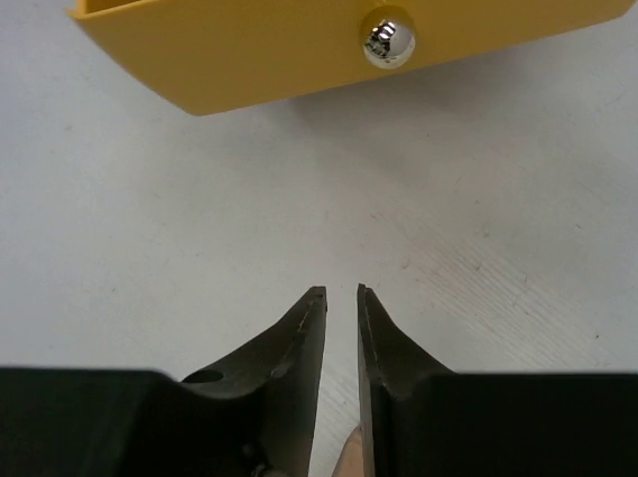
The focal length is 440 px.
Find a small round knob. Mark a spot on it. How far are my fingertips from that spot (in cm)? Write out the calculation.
Where the fingertips would meet: pixel (340, 298), depth ≈ 14.9 cm
Small round knob: pixel (389, 44), depth ≈ 16.6 cm
Forward = object depth − fingertip depth = 16.6 − 14.9 = 1.7 cm
Right of the fingertips ≈ 1.8 cm
Down from the fingertips ≈ -9.5 cm
Distance = √(forward² + right² + down²) = √(1.7² + 1.8² + (-9.5)²) = 9.8 cm
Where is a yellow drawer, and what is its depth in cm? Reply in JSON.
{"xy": [238, 40], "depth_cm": 16.8}
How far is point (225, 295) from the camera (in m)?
0.313
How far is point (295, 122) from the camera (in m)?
0.323
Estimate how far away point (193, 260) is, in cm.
32.1
